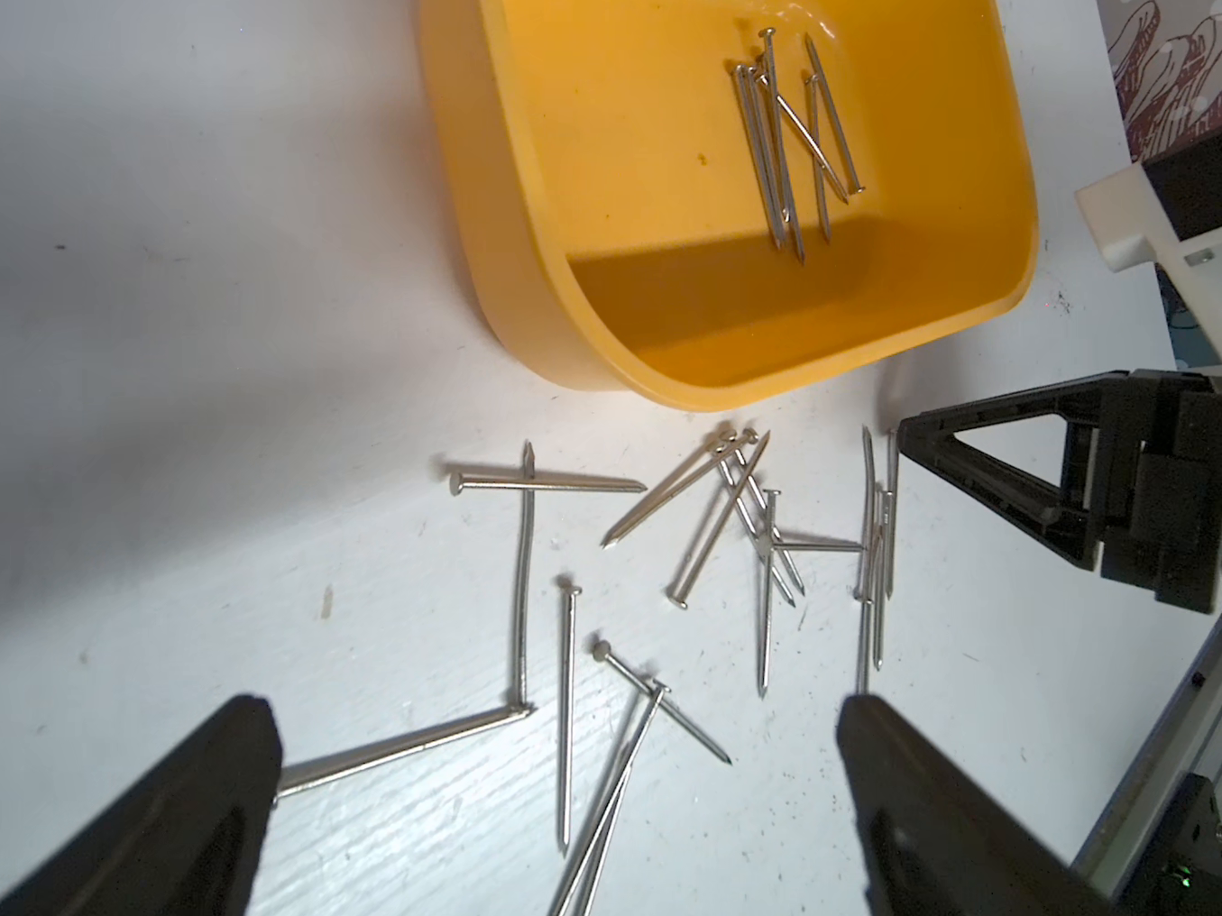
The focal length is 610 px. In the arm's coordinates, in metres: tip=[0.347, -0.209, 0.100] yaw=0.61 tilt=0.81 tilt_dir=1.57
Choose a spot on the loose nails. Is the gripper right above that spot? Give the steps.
Loose nails: pixel (695, 569)
Where the gripper would land: (400, 618)
Offset right in the picture: about 0.104 m
Offset up in the picture: about 0.006 m
Picture right, in the arm's axes = (cos(yaw), sin(yaw)) = (cos(0.61), sin(0.61)) = (0.820, 0.573)
Picture up, in the arm's axes = (-sin(yaw), cos(yaw)) = (-0.573, 0.820)
Move = offset right * picture right + offset up * picture up = 0.104 * (0.820, 0.573) + 0.006 * (-0.573, 0.820) = (0.082, 0.065) m
New position = tip + move = (0.347, -0.209) + (0.082, 0.065) = (0.429, -0.144) m
Distance to move = sqrt(0.082^2 + 0.065^2) = 0.105 m
Lined up (within 0.02 m)? 0.105 >= 0.02, so no
